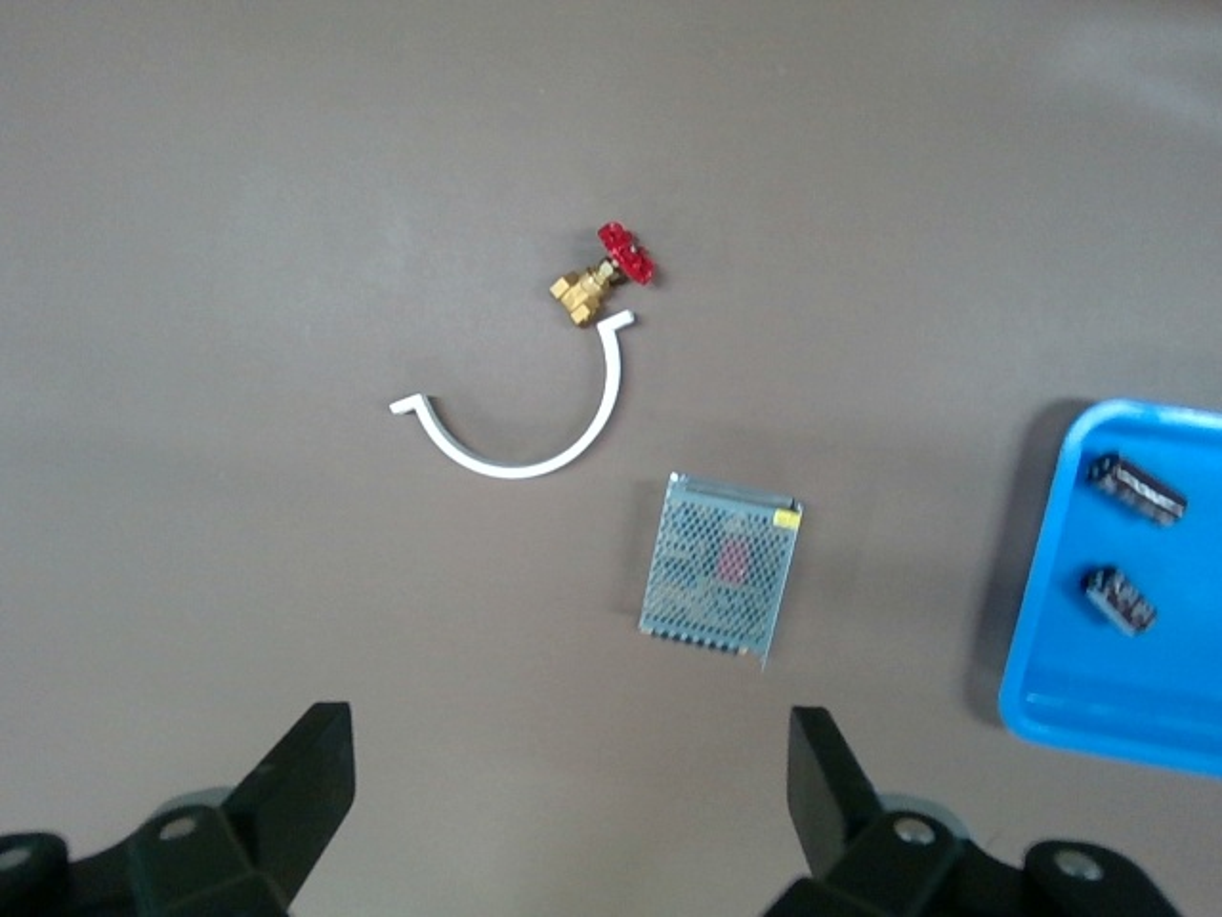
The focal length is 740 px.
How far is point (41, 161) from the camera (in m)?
0.586
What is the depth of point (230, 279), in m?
0.589
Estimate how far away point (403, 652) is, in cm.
62.2
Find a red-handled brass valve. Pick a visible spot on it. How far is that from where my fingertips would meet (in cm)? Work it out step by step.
Where the fingertips would meet: at (570, 746), depth: about 16.4 cm
Red-handled brass valve: at (579, 291), depth: about 54.5 cm
Forward = object depth - fingertip depth = 54.5 - 16.4 = 38.1 cm
Right of the fingertips: about -1.7 cm
Down from the fingertips: about -19.1 cm
Straight-line distance = sqrt(forward^2 + right^2 + down^2) = sqrt(38.1^2 + (-1.7)^2 + (-19.1)^2) = 42.7 cm
